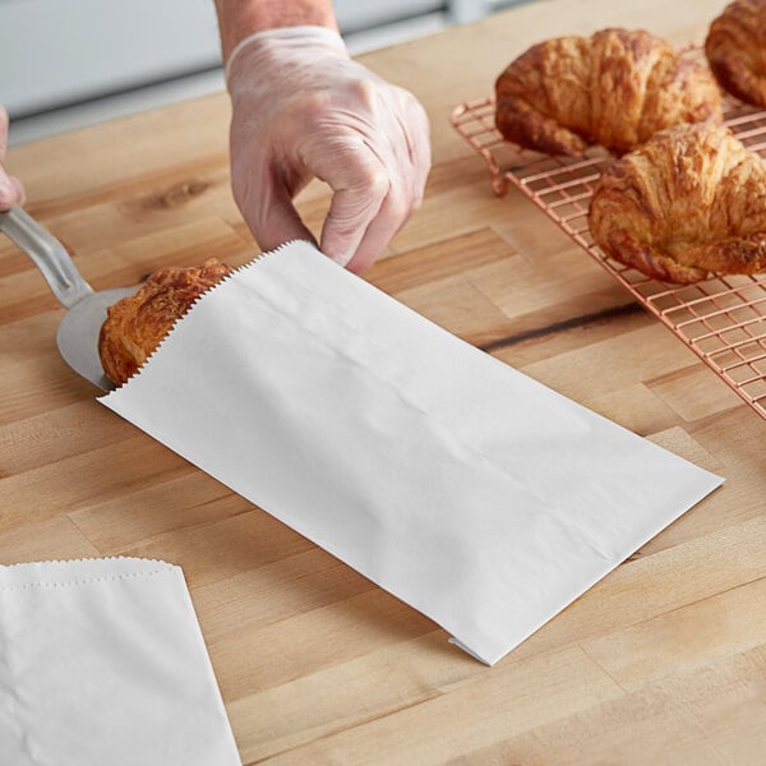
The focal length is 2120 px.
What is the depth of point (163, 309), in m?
1.064
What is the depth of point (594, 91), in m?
1.206
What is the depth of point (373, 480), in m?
1.005
